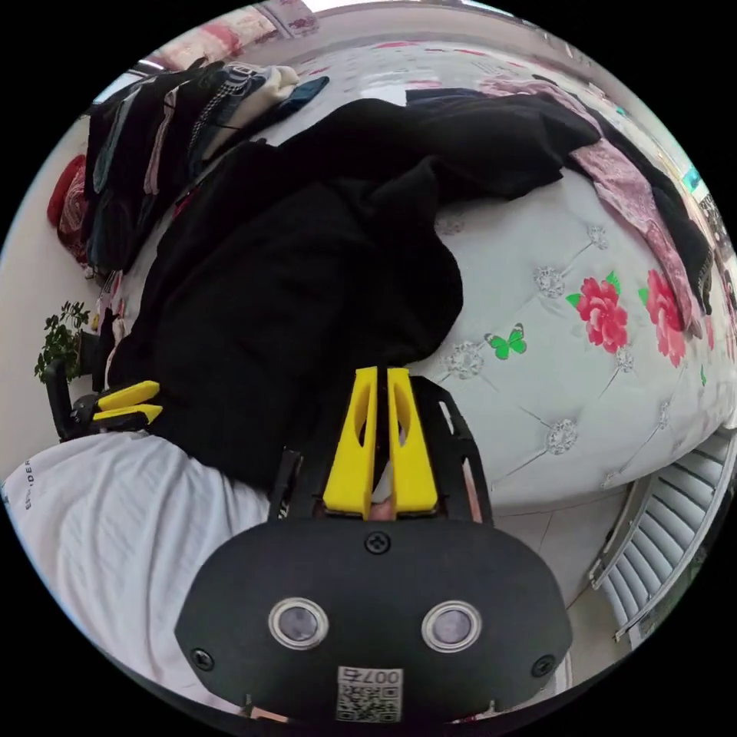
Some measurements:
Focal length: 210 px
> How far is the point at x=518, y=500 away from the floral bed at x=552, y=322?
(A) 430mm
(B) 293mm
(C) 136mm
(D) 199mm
D
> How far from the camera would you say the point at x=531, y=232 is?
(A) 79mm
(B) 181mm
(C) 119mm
B
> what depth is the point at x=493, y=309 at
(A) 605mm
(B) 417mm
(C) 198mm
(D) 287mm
C
